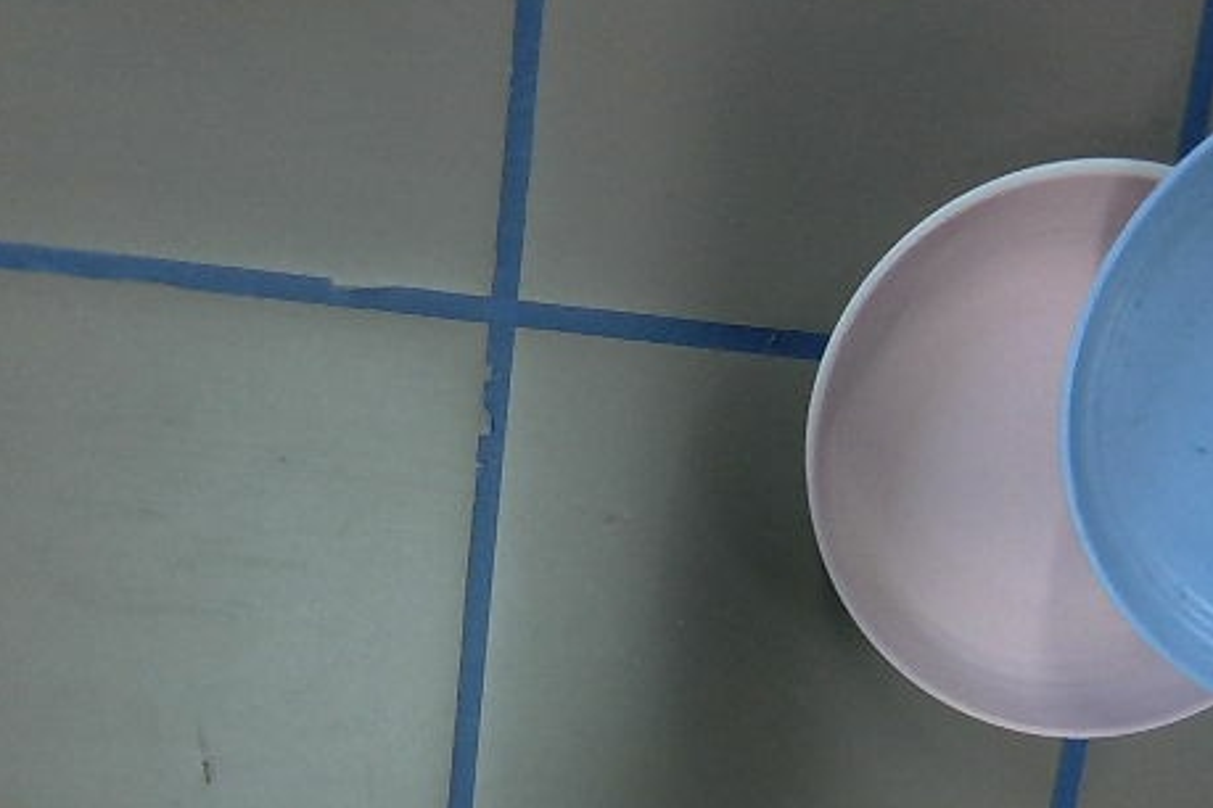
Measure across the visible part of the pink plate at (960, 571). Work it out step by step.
True size ~ 19.7 cm
Opposite edges: (975, 187), (1021, 729)
Size in the image = sqrt((1021 - 975)**2 + (729 - 187)**2) = 544 px
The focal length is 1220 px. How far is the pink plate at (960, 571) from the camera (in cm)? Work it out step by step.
Distance = focal length * true size / size in the image = 1220 * 19.7 / 544 = 44.2 cm
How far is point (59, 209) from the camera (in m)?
0.454
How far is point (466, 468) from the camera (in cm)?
47.1
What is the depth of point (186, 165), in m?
0.449
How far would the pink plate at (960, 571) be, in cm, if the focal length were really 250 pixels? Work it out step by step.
Distance = focal length * true size / size in the image = 250 * 19.7 / 544 = 9.1 cm
